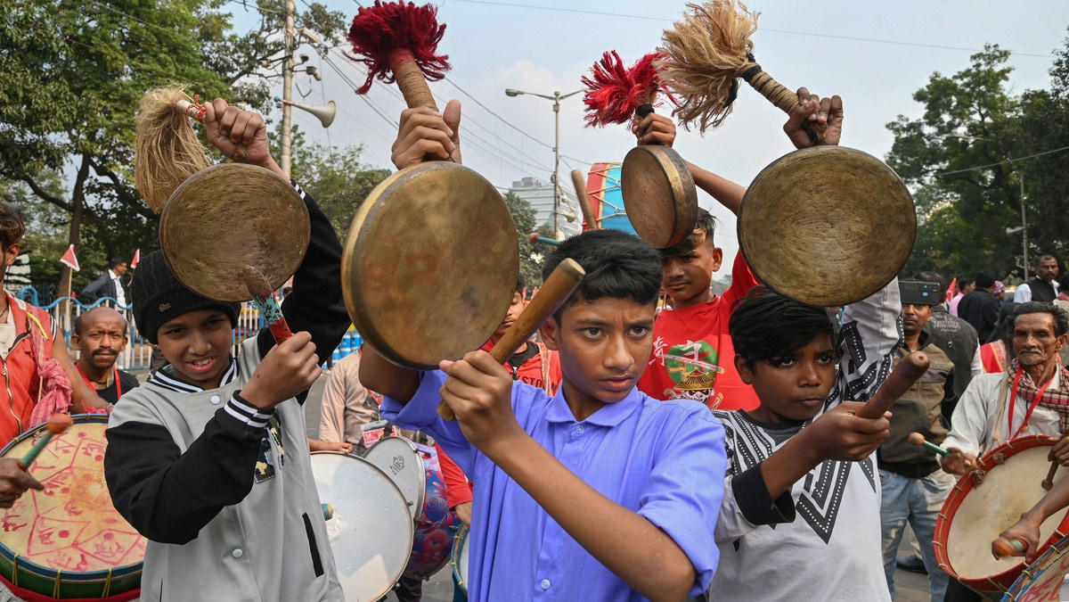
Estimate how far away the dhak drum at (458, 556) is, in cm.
363.1
